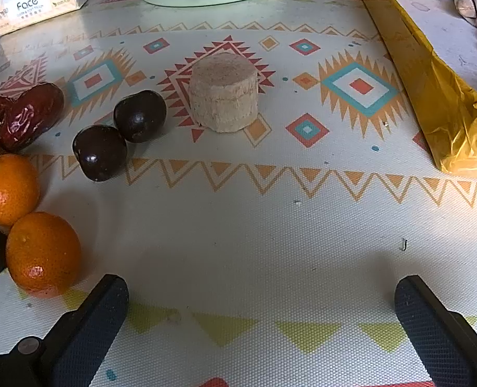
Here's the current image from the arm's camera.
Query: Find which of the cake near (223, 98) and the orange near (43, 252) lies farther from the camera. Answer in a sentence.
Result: For the cake near (223, 98) versus the orange near (43, 252), the deeper object is the cake.
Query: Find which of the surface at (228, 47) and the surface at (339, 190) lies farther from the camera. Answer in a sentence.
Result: For the surface at (228, 47) versus the surface at (339, 190), the deeper object is the surface at (228, 47).
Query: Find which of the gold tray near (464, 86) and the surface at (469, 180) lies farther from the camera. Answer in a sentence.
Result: For the gold tray near (464, 86) versus the surface at (469, 180), the deeper object is the surface at (469, 180).
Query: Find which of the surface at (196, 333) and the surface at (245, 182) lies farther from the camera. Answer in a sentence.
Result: For the surface at (196, 333) versus the surface at (245, 182), the deeper object is the surface at (245, 182).
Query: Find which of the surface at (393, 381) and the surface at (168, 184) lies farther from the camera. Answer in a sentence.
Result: For the surface at (393, 381) versus the surface at (168, 184), the deeper object is the surface at (168, 184).
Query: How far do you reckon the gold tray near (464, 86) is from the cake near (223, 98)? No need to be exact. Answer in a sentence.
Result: Measured point to point, the gold tray near (464, 86) and the cake near (223, 98) are 11 centimeters apart.
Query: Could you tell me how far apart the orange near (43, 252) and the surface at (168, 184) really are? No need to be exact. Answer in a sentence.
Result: The Euclidean distance from the orange near (43, 252) to the surface at (168, 184) measures 7 centimeters.
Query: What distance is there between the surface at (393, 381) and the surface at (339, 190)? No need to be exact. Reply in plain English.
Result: Straight-line distance, the surface at (393, 381) to the surface at (339, 190): 8 centimeters.
